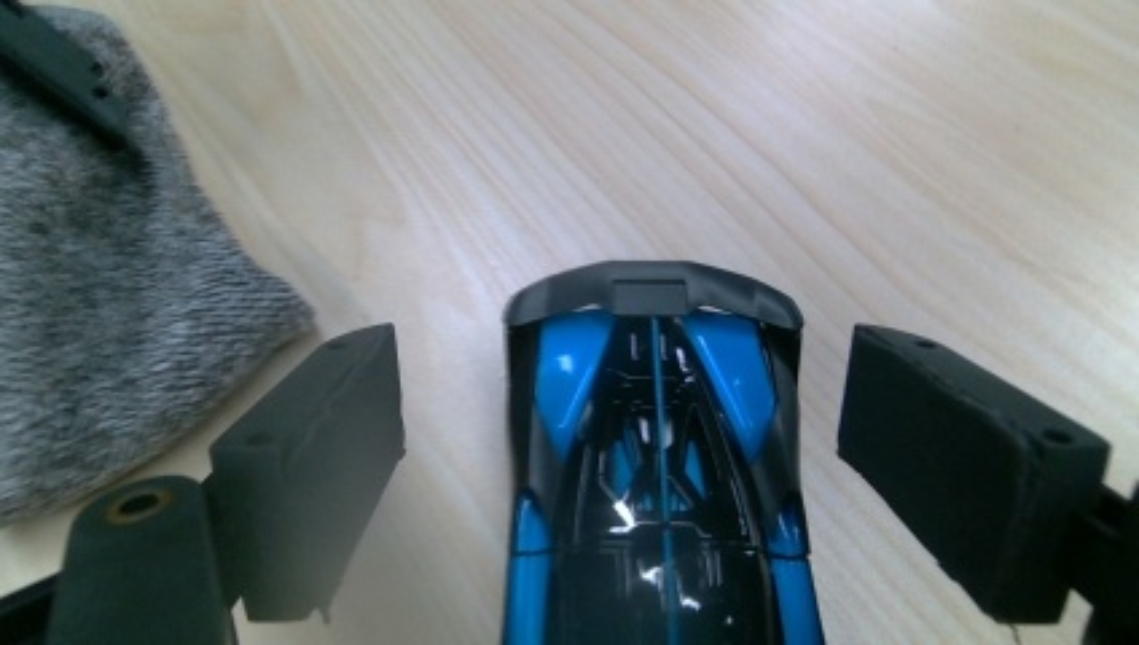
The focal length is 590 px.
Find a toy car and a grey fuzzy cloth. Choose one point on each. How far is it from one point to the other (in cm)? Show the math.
Toy car: pixel (659, 538), depth ≈ 11.2 cm
Grey fuzzy cloth: pixel (143, 315), depth ≈ 15.0 cm
Gap in the image plane ≈ 13.5 cm
Depth gap = 15.0 - 11.2 = 3.8 cm
Distance = √(gap in the image plane² + depth gap²) = √(13.5² + 3.8²) = 14.0 cm
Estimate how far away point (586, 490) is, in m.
0.12
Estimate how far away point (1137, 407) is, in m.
0.16
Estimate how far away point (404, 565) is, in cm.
14.0
